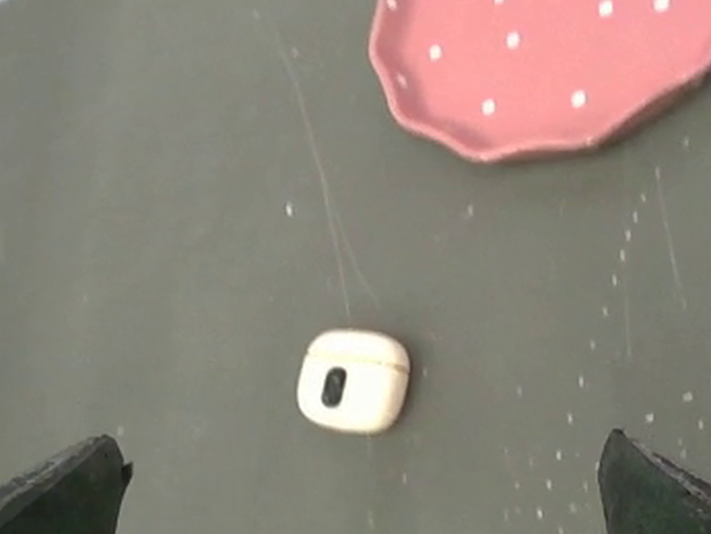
In this image, is the point at (582, 31) over 600 mm away from the camera?
1. Yes
2. No
2
Which is farther away in this picture, the point at (343, 405) or the point at (66, 518)?
1. the point at (343, 405)
2. the point at (66, 518)
1
In terms of depth, which comes first from the camera: the point at (425, 382) or the point at (332, 27)?
1. the point at (332, 27)
2. the point at (425, 382)
2
Between the point at (458, 440) and the point at (44, 419), what's closest to the camera?
1. the point at (44, 419)
2. the point at (458, 440)
2
Please determine how far apart the point at (582, 31) and the point at (458, 440) are.
1. 190 mm
2. 117 mm
3. 499 mm
4. 308 mm
1
In the actual world, the point at (332, 27) is how far from the point at (44, 419)?
1. 1066 mm
2. 298 mm
3. 158 mm
4. 564 mm
2
